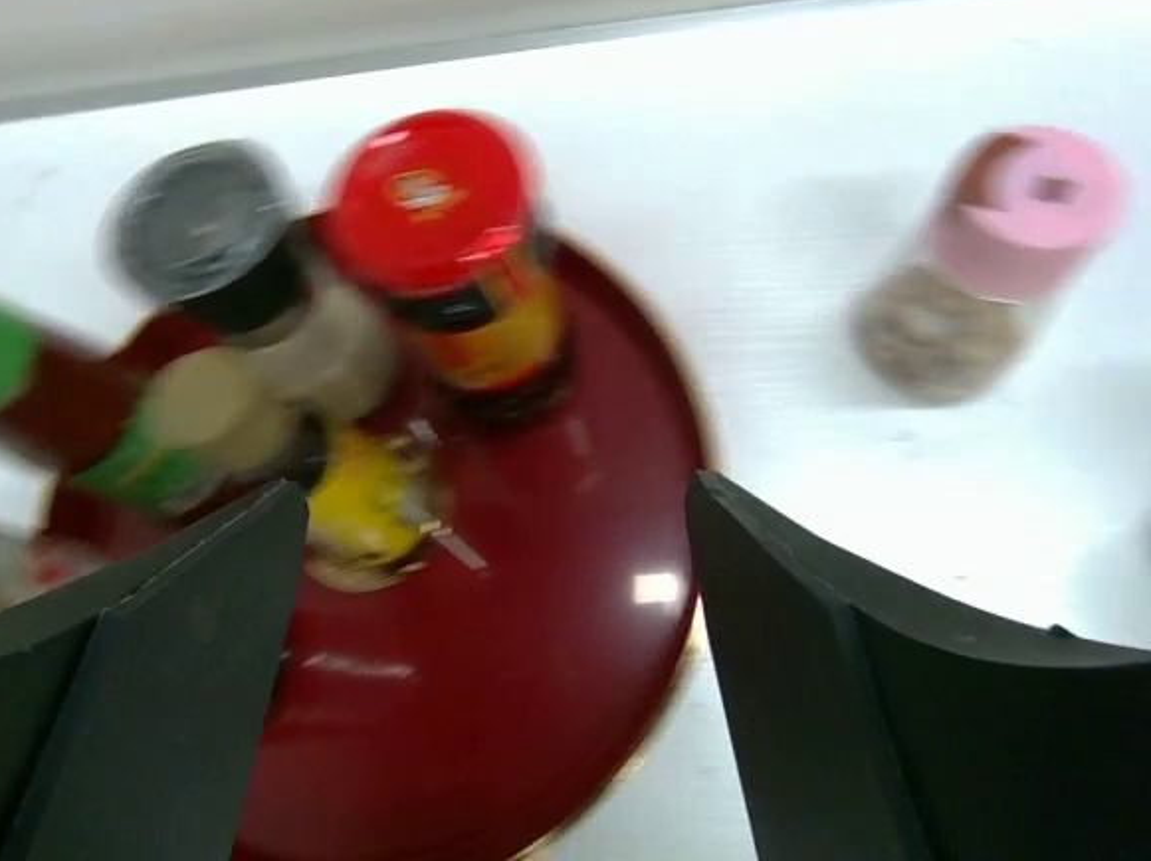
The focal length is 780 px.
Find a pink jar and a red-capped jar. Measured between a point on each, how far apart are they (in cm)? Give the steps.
Pink jar: at (1035, 198), depth ≈ 23.8 cm
Red-capped jar: at (434, 226), depth ≈ 23.4 cm
Difference across the image ≈ 18.5 cm
Depth difference = 23.8 - 23.4 = 0.4 cm
Straight-line distance = sqrt(difference across the image^2 + depth difference^2) = sqrt(18.5^2 + 0.4^2) = 18.5 cm
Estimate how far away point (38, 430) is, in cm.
26.1
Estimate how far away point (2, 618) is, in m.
0.084
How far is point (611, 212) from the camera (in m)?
0.389
